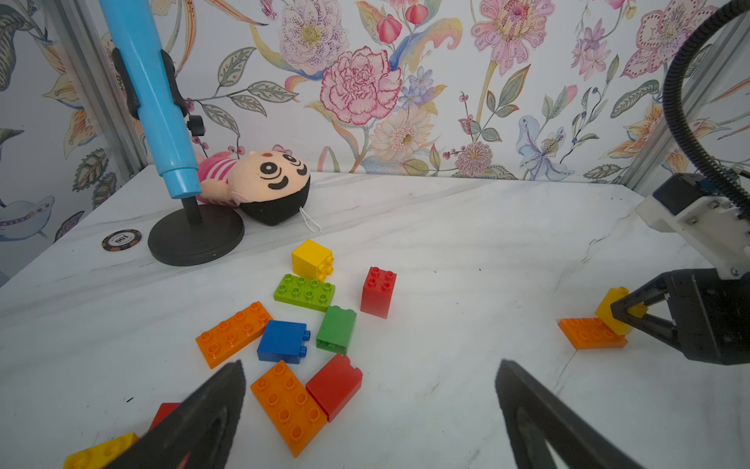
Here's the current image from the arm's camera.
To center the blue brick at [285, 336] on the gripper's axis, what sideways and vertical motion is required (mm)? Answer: Aligning the claw with the blue brick at [285, 336] in the gripper's frame takes 82 millimetres to the left and 111 millimetres down.
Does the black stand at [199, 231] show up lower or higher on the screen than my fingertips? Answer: The black stand at [199, 231] is higher in the frame.
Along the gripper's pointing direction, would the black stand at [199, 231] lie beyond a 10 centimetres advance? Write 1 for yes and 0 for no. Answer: 1
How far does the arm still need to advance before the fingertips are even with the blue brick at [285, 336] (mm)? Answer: The remaining forward travel before the fingers are even with the blue brick at [285, 336] is 118 millimetres.
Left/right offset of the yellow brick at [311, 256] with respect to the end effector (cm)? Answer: In the left-right direction, the yellow brick at [311, 256] is displaced from the claw by 7.2 centimetres to the left.
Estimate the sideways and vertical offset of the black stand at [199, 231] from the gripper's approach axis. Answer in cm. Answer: The sideways and vertical offset from the gripper's axis to the black stand at [199, 231] is 22.6 centimetres to the left and 7.2 centimetres down.
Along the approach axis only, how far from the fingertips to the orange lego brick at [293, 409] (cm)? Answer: Ignoring sideways offset, the orange lego brick at [293, 409] is ahead of the fingertips along the gripper's axis by 6.4 centimetres.
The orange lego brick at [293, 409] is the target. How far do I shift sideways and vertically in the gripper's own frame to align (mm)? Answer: To line the gripper up with the orange lego brick at [293, 409] in its own frame, it should move 63 millimetres to the left and 127 millimetres down.
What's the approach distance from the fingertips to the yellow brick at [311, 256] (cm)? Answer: Looking down the gripper's axis, the fingertips are behind the yellow brick at [311, 256] by 20.3 centimetres.
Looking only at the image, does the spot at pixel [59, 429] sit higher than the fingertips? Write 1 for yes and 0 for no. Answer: 0.
